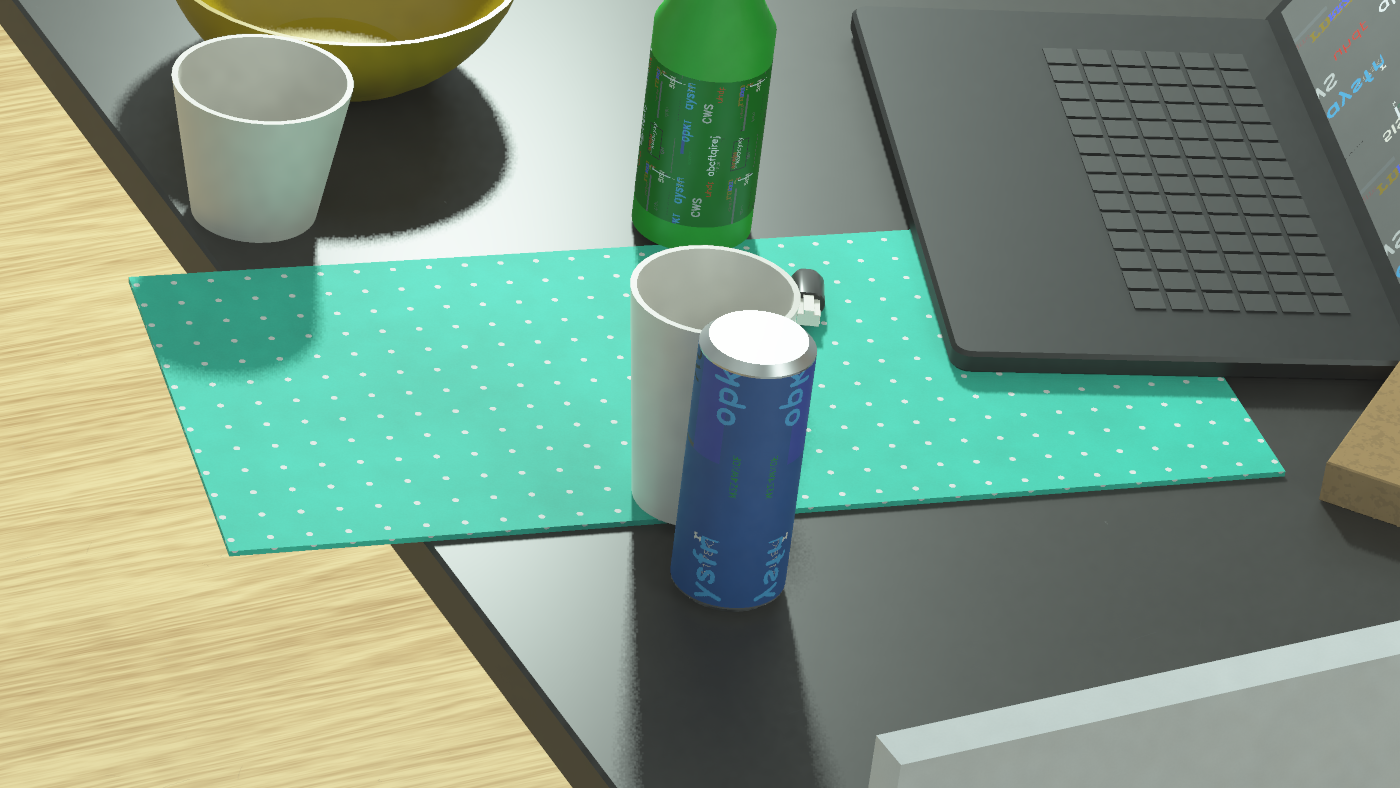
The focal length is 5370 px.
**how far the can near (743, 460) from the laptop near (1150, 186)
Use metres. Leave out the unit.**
0.46

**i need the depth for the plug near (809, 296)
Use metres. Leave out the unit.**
2.66

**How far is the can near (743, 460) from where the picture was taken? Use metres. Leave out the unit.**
2.40

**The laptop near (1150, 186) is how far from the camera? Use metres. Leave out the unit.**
2.78

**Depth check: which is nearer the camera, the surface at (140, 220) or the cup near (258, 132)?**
cup near (258, 132)

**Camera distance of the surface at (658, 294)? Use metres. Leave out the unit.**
2.49

